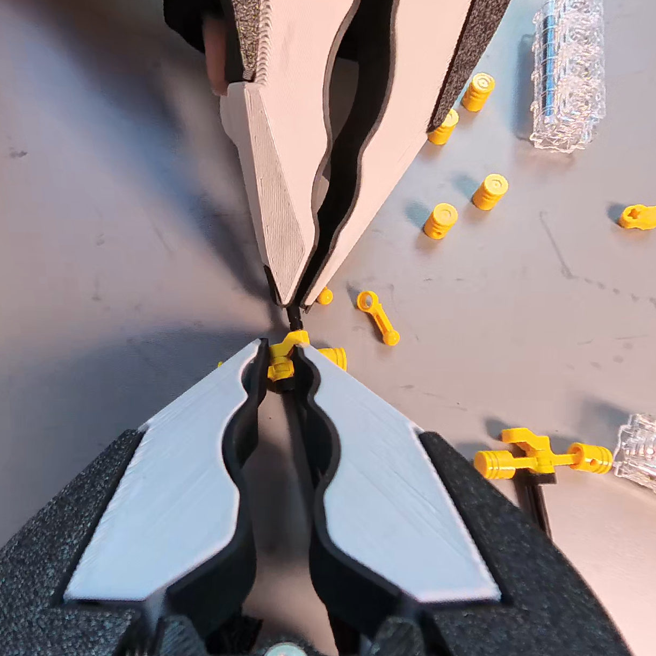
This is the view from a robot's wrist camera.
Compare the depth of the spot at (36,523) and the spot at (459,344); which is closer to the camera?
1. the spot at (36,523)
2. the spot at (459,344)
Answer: 1.
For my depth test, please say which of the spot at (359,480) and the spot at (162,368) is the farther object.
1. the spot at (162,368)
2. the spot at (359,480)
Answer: 1.
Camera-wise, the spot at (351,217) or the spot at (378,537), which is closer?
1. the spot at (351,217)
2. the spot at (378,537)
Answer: 2.
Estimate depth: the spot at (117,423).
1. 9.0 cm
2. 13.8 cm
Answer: 2.
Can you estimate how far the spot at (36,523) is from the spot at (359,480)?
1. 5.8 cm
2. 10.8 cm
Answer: 1.
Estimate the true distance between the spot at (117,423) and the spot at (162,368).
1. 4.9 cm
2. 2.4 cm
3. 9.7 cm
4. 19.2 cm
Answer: 2.
